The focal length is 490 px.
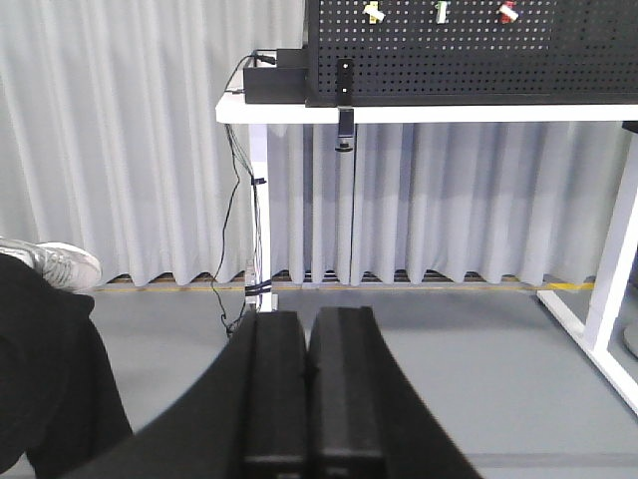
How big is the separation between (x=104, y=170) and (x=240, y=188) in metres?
0.49

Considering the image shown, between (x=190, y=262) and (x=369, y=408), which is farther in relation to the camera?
(x=190, y=262)

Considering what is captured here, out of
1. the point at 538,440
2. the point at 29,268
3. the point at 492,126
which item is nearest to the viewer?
the point at 29,268

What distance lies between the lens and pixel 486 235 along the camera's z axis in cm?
190.7

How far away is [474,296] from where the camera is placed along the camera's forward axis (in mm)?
1903

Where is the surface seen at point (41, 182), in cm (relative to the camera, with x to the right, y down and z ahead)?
(-94.1, -12.9, 174.9)

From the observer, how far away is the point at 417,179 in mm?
1779

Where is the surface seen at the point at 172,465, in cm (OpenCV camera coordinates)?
(-1.7, 3.1, 6.3)

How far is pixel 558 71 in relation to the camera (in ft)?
3.21

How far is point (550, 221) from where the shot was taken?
72.55 inches

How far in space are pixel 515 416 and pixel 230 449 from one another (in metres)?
1.50

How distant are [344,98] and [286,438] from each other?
0.95 meters

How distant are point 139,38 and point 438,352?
140.0 centimetres

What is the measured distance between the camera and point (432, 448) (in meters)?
0.07

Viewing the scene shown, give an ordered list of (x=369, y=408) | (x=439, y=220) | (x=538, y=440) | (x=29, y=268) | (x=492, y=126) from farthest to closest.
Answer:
(x=439, y=220), (x=492, y=126), (x=538, y=440), (x=29, y=268), (x=369, y=408)

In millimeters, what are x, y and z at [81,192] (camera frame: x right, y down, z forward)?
(-805, -94, 1758)

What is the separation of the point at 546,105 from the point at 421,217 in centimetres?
85.2

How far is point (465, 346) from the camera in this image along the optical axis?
1627 millimetres

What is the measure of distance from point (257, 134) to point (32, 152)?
946 mm

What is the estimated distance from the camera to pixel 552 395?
143.1cm

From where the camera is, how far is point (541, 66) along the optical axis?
38.26 inches

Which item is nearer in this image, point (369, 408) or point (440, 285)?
point (369, 408)

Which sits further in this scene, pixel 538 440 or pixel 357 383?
pixel 538 440
